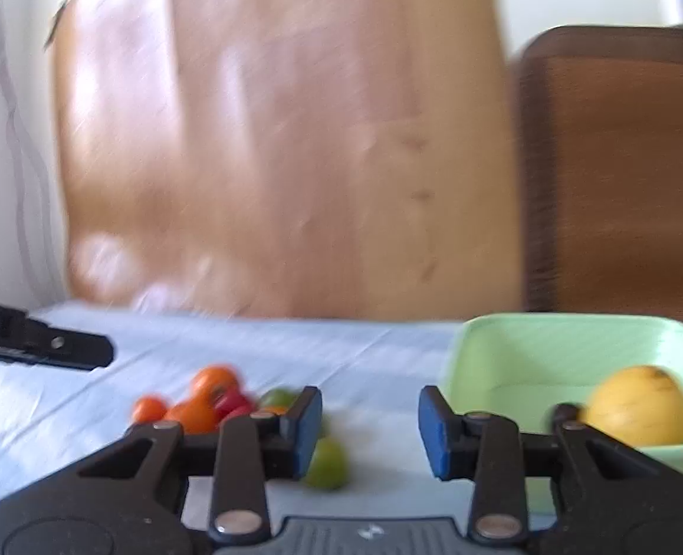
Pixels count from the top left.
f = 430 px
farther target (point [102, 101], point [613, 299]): Point [102, 101]
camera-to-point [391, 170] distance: 0.451 metres
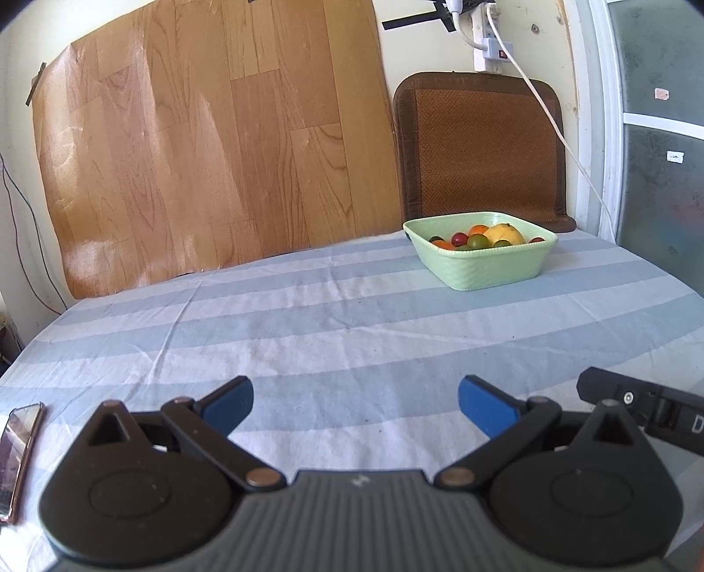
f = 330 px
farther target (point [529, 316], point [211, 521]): Point [529, 316]
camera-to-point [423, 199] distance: 0.580 metres
